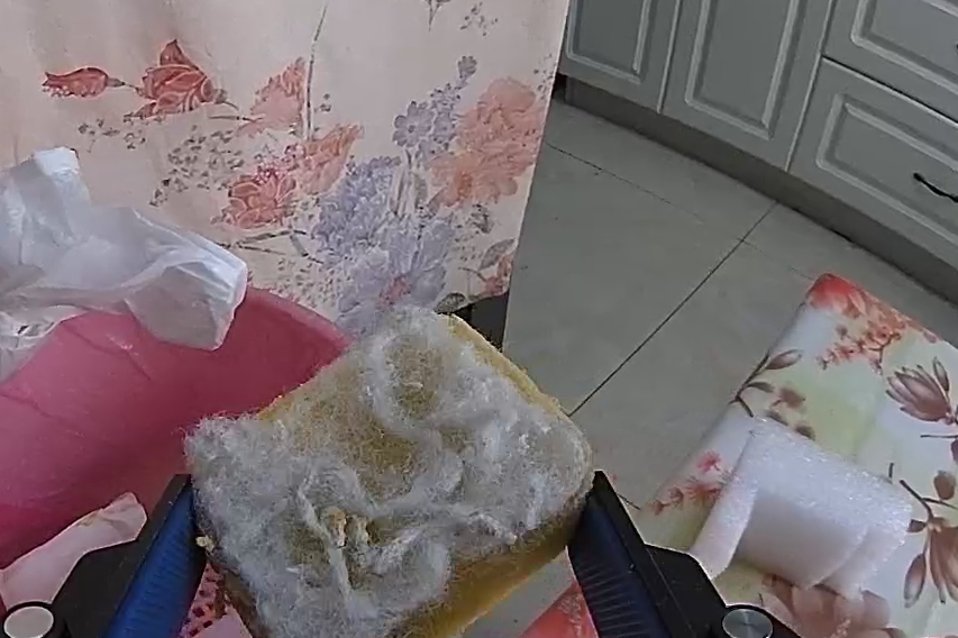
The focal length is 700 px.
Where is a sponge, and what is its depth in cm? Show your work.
Location: (393, 495)
Endpoints: (229, 595), (541, 393)
Size in pixels = sqrt((541 - 229)^2 + (595 - 393)^2) = 372 px
Actual size: about 6.0 cm
Depth = focal length * actual size / size in pixels = 700 * 6.0 / 372 = 11.3 cm
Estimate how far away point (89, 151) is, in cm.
34.1
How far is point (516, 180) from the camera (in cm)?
61.9
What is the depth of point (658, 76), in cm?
163.4
